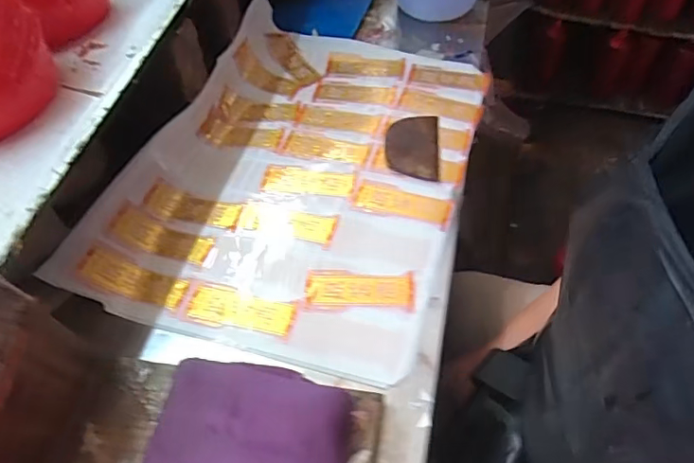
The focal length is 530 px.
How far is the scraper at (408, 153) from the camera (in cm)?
55.2
